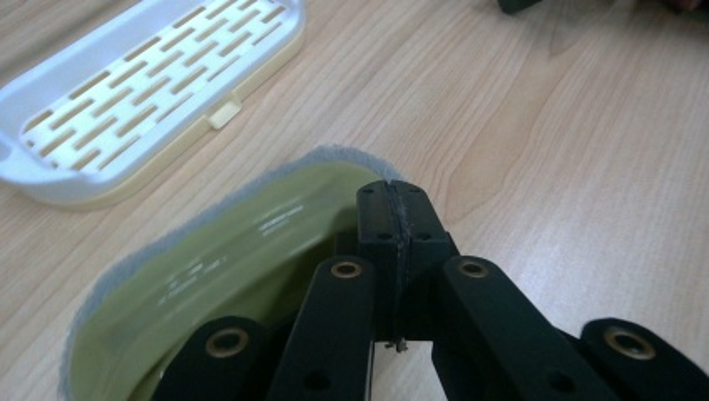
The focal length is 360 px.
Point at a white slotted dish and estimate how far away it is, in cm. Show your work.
Position in the image: (119, 102)
Opposite edges: (110, 23), (186, 146)
Span in pixels = √((186 − 110)² + (146 − 23)²) = 145 px
True span ≈ 7.3 cm
Distance from the camera = focal length × true span / span in pixels = 360 × 7.3 / 145 = 18.1 cm
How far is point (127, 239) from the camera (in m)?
0.157
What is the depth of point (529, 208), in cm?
16.6
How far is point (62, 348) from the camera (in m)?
0.138
